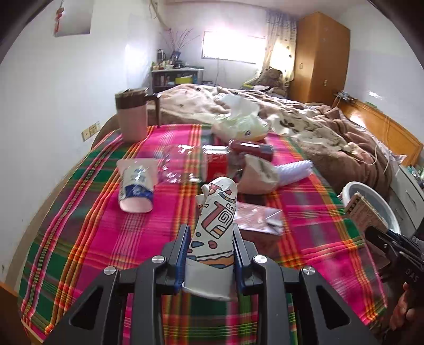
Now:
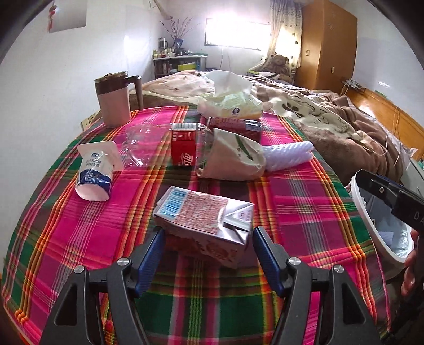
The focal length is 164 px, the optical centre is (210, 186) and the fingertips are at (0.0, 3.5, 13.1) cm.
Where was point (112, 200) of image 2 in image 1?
[154, 212]
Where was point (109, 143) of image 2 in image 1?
[151, 161]
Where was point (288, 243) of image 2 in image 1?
[298, 239]
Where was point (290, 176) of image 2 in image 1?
[295, 189]
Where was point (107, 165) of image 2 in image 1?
[149, 181]
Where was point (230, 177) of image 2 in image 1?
[253, 192]
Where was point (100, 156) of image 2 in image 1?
[143, 172]
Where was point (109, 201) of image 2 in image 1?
[151, 212]
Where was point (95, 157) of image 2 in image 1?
[138, 173]
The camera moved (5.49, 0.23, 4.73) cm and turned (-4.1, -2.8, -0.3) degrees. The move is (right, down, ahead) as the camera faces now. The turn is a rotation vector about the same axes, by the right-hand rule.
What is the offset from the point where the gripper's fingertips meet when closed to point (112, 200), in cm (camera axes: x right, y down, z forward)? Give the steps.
Same point in image 1: (154, 212)
Lens distortion: too large to triangulate
Depth by eye ≈ 18.0 cm
Right of the camera ≈ -12.4 cm
Down from the camera ≈ 1.8 cm
From the fingertips = (right, down, depth) - fingertips = (-12.4, 1.8, 18.0) - (0.0, 3.5, 13.1) = (-12.4, -1.7, 4.9) cm
Between the fingers? no
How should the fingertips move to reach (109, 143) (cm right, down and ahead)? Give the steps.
Same point in image 1: (151, 161)
Lens distortion: too large to triangulate
Depth by eye ≈ 17.2 cm
Right of the camera ≈ -12.7 cm
Down from the camera ≈ -5.4 cm
From the fingertips = (right, down, depth) - fingertips = (-12.7, -5.4, 17.2) - (0.0, 3.5, 13.1) = (-12.7, -8.9, 4.1) cm
Between the fingers? no
